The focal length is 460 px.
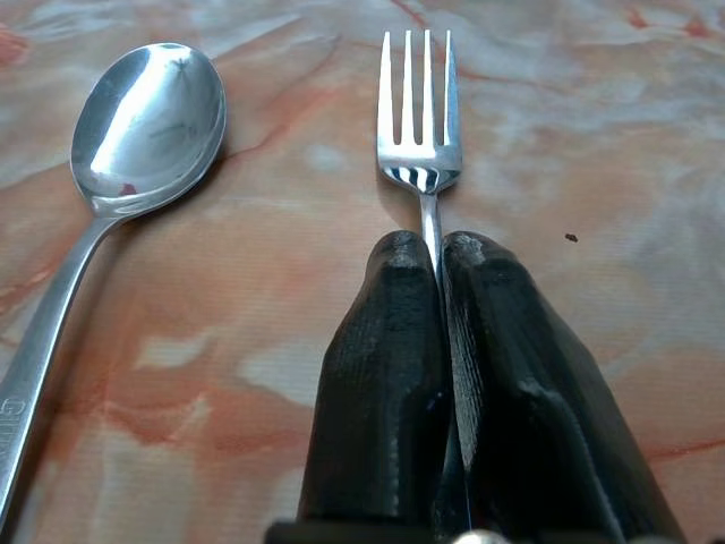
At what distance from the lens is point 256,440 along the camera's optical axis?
0.287 ft

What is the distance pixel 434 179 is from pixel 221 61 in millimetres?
98

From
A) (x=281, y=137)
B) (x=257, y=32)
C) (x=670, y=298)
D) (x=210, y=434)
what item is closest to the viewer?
(x=210, y=434)

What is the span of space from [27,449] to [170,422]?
1.04 inches

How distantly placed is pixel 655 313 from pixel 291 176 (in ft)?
0.32

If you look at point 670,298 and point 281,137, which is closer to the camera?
point 670,298

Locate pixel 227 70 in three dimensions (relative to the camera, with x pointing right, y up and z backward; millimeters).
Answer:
(-49, 71, -164)

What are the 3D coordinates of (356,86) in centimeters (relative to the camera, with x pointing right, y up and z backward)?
(-0.3, 6.3, -15.8)

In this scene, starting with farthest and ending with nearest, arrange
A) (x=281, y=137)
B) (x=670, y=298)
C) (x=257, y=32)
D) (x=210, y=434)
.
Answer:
1. (x=257, y=32)
2. (x=281, y=137)
3. (x=670, y=298)
4. (x=210, y=434)

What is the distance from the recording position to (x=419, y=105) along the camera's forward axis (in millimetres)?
149

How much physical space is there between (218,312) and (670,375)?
9.8 cm

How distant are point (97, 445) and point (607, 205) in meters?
0.13

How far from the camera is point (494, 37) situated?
0.18 metres

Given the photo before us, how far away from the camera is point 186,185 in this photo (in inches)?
4.69

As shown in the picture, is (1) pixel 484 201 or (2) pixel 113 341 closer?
(2) pixel 113 341

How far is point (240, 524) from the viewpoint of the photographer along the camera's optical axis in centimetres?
7.9

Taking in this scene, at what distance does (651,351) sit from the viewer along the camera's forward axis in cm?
9.9

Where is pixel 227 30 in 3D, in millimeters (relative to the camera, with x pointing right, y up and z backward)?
(-55, 96, -184)

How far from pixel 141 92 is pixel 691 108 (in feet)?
0.57

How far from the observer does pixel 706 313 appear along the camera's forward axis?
106mm

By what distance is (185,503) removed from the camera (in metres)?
0.08

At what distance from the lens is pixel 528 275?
0.09 meters

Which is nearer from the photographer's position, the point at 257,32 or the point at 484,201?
the point at 484,201
